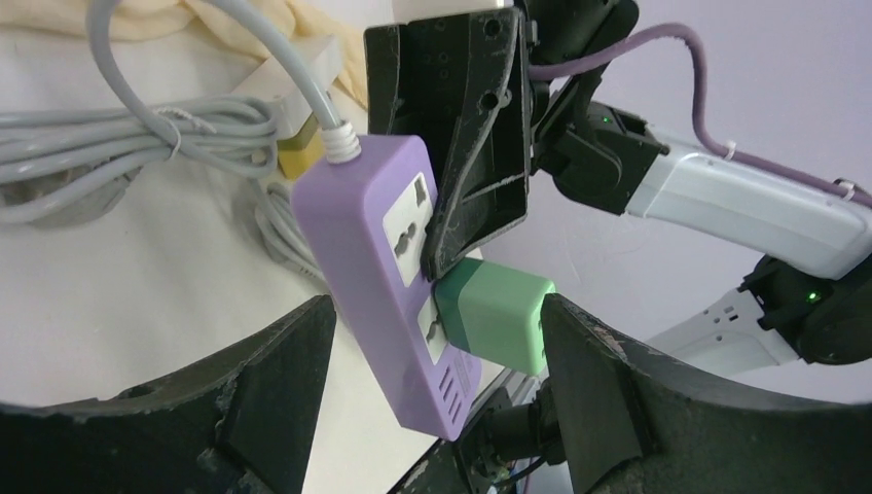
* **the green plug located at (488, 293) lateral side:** Right.
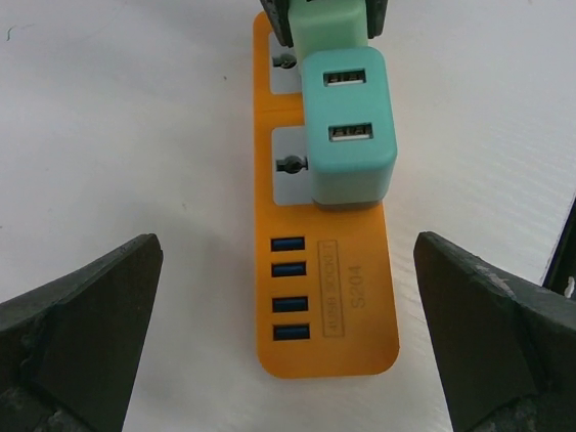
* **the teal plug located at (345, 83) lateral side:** Right.
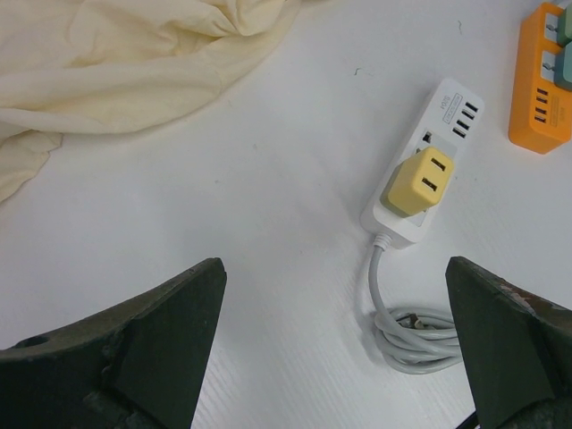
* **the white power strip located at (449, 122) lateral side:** Right.
